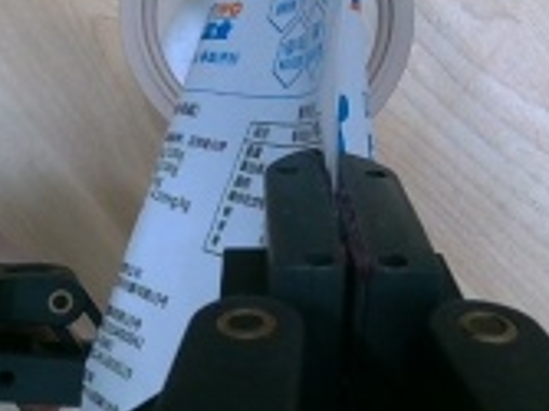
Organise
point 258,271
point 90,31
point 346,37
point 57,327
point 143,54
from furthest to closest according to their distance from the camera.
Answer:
point 90,31 → point 143,54 → point 57,327 → point 346,37 → point 258,271

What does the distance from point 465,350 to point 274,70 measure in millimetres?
81

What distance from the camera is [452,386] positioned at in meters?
0.07

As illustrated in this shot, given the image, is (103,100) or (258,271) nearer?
(258,271)

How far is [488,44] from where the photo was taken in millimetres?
286

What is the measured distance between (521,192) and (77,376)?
201 mm

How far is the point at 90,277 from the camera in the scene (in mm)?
280

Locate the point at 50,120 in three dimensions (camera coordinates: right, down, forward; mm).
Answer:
(-88, -34, 279)

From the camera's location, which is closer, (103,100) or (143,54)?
(143,54)

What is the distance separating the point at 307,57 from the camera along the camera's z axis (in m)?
0.13

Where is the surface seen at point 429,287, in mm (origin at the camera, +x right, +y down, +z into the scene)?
(17, 9, 80)

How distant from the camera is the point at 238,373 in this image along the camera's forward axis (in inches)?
2.61

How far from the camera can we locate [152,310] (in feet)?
0.48

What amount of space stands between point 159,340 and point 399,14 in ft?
0.35

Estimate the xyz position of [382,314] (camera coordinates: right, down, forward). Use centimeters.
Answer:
(1.2, 1.2, 8.1)

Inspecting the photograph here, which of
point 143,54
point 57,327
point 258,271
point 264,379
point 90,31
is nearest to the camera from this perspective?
point 264,379

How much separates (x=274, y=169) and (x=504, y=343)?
52mm

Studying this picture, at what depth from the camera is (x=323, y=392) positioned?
8.4 centimetres

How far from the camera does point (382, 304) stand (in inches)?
3.17

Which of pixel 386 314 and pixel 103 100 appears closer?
pixel 386 314

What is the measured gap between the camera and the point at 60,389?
149 millimetres

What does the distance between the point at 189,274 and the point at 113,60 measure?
0.16m

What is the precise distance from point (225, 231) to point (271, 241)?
0.05 metres
